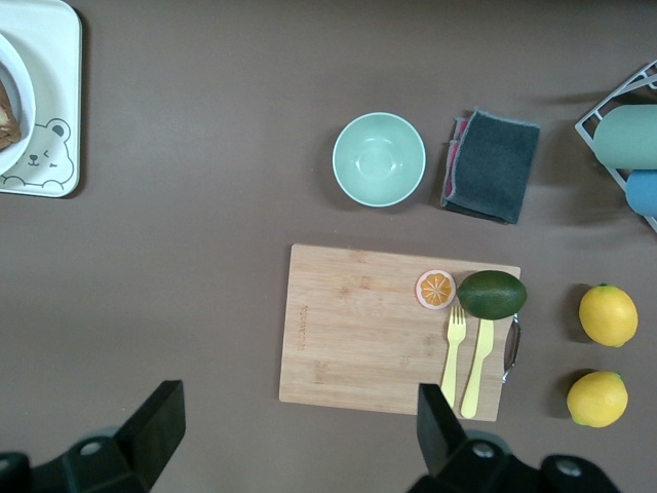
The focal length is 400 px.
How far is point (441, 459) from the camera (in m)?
0.115
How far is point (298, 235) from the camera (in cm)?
58.2
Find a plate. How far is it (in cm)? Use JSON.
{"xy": [18, 82], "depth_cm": 55.3}
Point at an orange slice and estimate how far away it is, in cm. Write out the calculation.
Position in the image: (434, 287)
Endpoints: (435, 269), (435, 309)
Size in pixels = 309 − 269 = 40 px
True size ≈ 5.8 cm
Depth = focal length × true size ÷ size in pixels = 400 × 5.8 ÷ 40 = 58.0 cm
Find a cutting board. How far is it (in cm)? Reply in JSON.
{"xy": [361, 343], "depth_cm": 58.5}
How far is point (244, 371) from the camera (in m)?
0.606
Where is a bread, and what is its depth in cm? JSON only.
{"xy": [10, 130], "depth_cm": 53.7}
